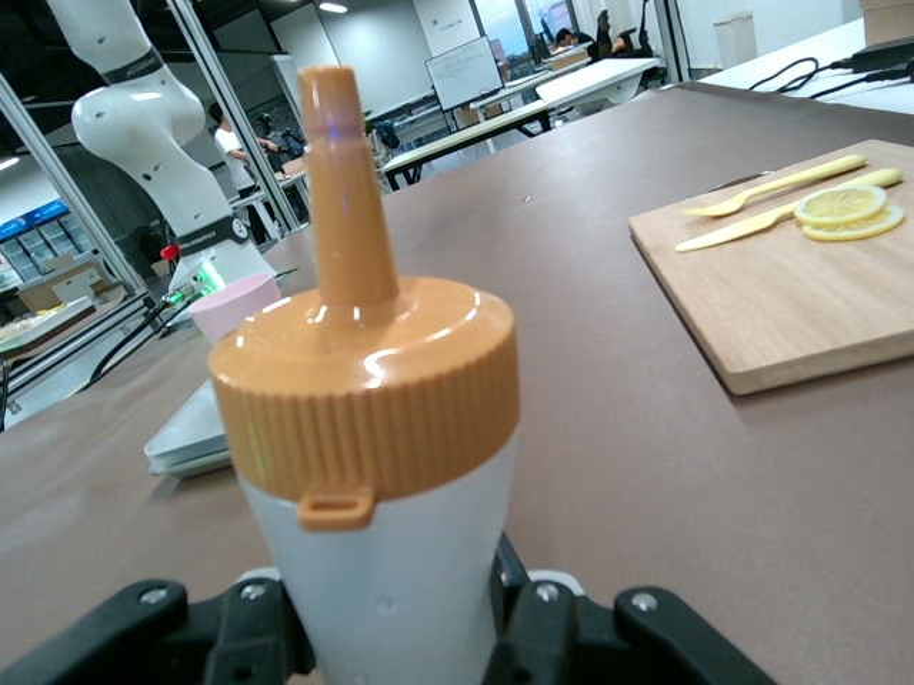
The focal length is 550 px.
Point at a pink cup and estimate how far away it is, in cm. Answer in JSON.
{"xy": [234, 307], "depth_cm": 43.5}
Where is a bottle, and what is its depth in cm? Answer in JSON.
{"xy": [379, 571], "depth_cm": 8.6}
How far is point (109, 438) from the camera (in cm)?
61.6
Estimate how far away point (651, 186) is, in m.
0.716
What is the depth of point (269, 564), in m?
0.319
